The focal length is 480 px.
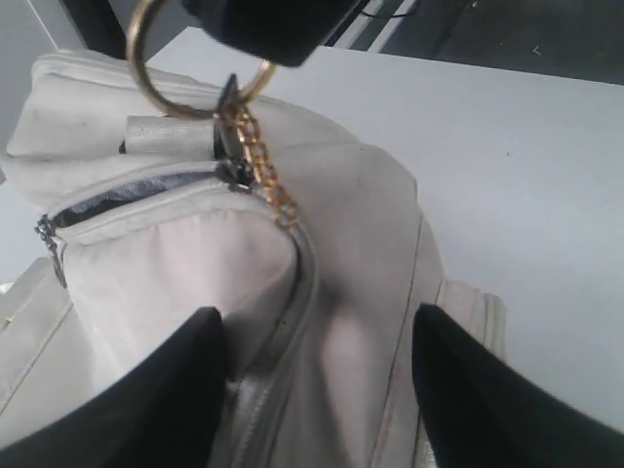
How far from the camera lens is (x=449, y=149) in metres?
0.483

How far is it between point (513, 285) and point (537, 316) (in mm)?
29

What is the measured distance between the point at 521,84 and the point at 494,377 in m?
0.527

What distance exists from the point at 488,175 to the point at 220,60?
1.297 feet

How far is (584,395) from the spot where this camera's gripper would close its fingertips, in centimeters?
26.0

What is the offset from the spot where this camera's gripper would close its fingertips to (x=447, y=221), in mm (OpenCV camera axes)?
(116, -24, 294)

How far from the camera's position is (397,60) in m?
0.619

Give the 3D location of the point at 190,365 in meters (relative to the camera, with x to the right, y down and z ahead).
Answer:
(-0.022, 0.028, 0.090)

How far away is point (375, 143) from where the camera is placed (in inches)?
19.94

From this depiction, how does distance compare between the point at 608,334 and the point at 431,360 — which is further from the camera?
the point at 608,334

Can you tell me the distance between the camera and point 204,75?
2.083 feet

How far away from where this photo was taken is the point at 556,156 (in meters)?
0.451

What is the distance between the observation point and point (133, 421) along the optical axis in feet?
0.230

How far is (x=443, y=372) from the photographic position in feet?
0.307

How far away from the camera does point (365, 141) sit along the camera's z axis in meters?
0.512

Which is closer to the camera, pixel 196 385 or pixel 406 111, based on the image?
pixel 196 385

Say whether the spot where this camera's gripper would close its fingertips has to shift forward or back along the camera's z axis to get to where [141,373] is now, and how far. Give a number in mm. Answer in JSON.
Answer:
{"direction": "back", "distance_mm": 35}

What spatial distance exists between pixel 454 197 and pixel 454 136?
0.303 feet

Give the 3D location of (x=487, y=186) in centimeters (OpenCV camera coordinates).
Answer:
(16.1, -2.4, 43.9)

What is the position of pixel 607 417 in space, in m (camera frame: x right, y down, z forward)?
(0.178, 0.123, 0.290)

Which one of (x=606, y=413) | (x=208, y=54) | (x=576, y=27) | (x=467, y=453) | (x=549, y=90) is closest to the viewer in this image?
(x=467, y=453)

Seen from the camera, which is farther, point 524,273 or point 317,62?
point 317,62

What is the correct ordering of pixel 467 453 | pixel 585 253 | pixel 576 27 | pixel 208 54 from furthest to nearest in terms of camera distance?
pixel 576 27 > pixel 208 54 > pixel 585 253 > pixel 467 453

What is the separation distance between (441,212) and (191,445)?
362 millimetres

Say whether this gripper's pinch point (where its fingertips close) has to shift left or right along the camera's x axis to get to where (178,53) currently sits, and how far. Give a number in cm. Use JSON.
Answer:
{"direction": "left", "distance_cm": 18.9}

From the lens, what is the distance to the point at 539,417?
0.070 metres

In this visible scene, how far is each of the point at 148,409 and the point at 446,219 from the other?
0.371m
